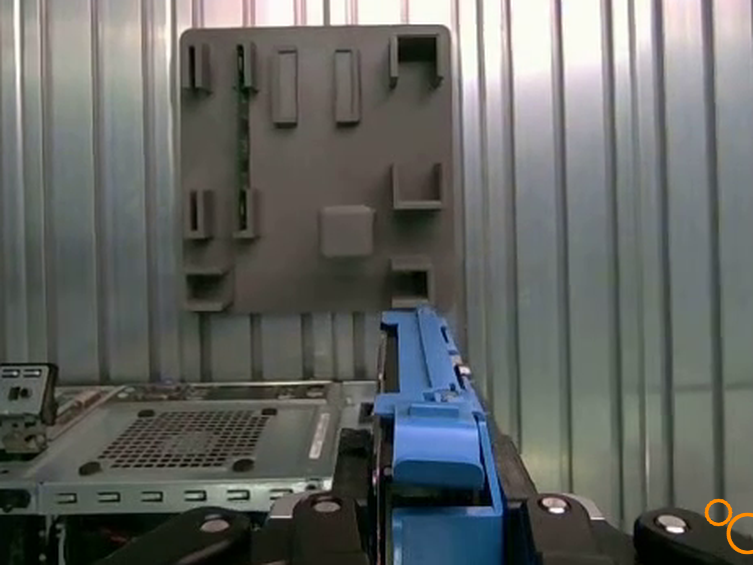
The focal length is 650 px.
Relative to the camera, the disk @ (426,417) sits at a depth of 13.2 cm.
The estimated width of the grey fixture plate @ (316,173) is 21.0 cm.
